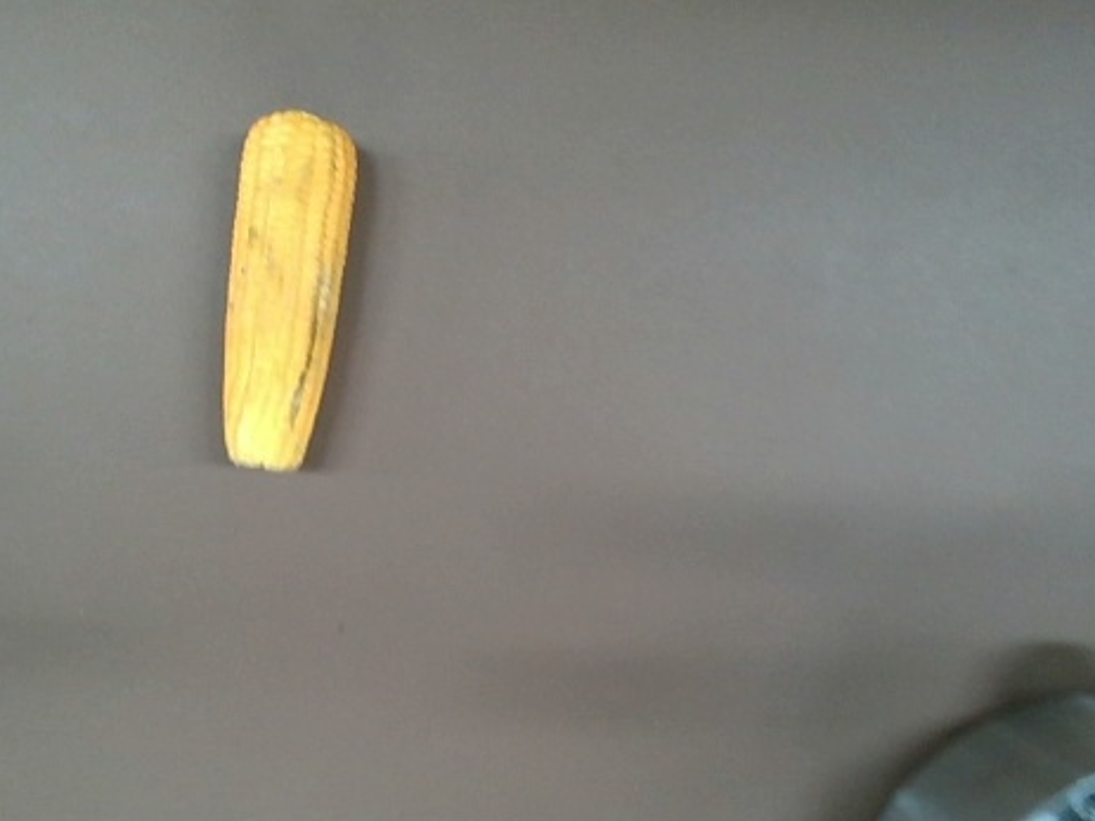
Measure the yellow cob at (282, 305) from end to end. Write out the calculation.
Physical size ~ 15.1 cm
Opposite edges: (262, 466), (306, 114)
Size in pixels = sqrt((306 - 262)**2 + (466 - 114)**2) = 355 px
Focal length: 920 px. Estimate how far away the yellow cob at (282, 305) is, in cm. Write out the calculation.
Distance from the camera = focal length * physical size / size in pixels = 920 * 15.1 / 355 = 39.1 cm
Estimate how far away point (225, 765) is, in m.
0.495
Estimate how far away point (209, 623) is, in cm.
47.6
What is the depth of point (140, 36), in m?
0.411
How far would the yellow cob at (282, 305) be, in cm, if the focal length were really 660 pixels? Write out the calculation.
Distance from the camera = focal length * physical size / size in pixels = 660 * 15.1 / 355 = 28.1 cm
